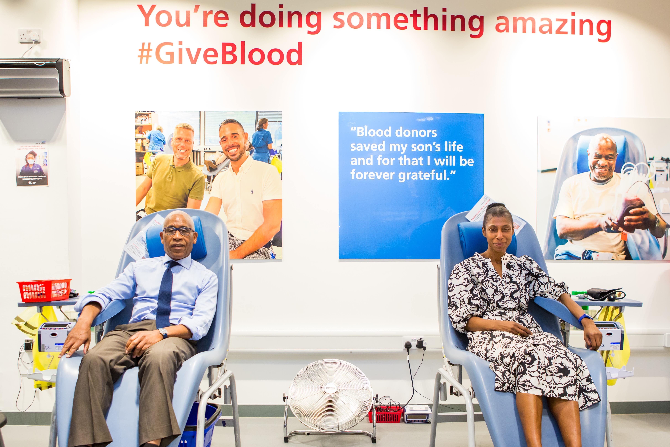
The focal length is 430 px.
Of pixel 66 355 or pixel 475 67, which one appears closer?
pixel 66 355

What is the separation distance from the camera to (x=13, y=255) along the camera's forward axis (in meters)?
2.73

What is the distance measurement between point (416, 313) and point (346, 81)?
63.4 inches

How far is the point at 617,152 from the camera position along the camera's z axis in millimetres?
2898

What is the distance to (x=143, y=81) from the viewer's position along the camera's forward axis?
2824 millimetres

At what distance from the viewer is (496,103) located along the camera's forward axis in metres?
2.90

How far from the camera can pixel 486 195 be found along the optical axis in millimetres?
2527

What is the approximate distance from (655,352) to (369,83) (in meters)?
2.67

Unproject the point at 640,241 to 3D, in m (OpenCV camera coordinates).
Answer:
(2.06, 0.12, 2.92)

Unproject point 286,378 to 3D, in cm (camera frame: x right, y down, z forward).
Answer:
(-32, 102, 285)

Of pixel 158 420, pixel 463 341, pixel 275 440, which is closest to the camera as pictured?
pixel 158 420

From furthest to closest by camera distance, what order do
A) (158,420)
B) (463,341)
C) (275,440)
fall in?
(275,440), (463,341), (158,420)

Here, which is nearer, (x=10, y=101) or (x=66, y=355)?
(x=66, y=355)

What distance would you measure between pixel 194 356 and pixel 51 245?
160 centimetres

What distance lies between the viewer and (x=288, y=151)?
2.85m

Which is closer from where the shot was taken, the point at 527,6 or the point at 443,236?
the point at 443,236

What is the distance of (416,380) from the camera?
113 inches

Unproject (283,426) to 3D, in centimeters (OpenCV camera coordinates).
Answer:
(-31, 123, 263)

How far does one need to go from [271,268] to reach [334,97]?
1206 millimetres

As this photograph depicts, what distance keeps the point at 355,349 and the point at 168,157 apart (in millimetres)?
1746

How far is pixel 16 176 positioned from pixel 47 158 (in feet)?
0.74

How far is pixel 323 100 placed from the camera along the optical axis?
2.86 meters

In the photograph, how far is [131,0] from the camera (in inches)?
111
